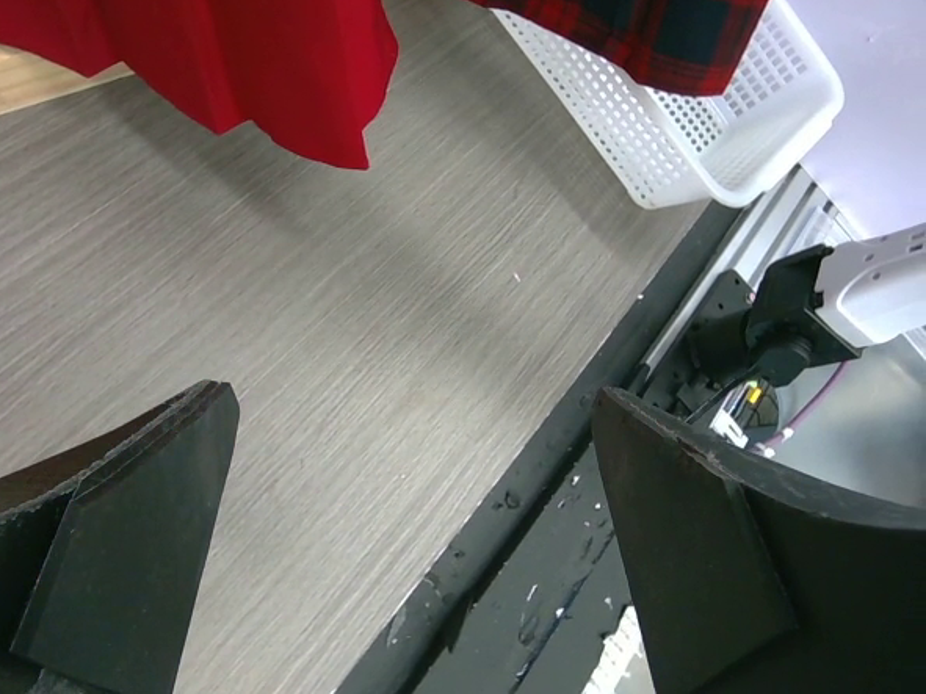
Quick one: lateral offset from the jaws to the cloth located at (669, 11)? Round it. Spell it out.
right: seventeen centimetres
What advance is still needed to bring the fingertips level with the cloth located at (669, 11)? Round it. Spell it out.
thirty-four centimetres
